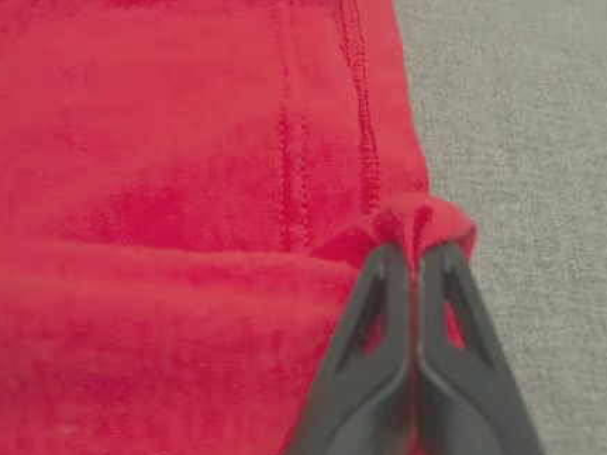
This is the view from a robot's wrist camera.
So which is further, the spot at pixel [64, 310] or the spot at pixel [202, 79]? -> The spot at pixel [202, 79]
How far does the spot at pixel [390, 328] lie from the point of view of this shot? No need to be exact. -> 0.09m
Could you check which is nearer to the camera, the spot at pixel [427, 31] or the spot at pixel [449, 295]? -> The spot at pixel [449, 295]
If I drew a straight line from the spot at pixel [390, 328] to the spot at pixel [449, 295], how long would it be? No need to be exact. -> 0.01m
depth check: the spot at pixel [130, 206] beyond the spot at pixel [427, 359]? (Y/N) -> Y
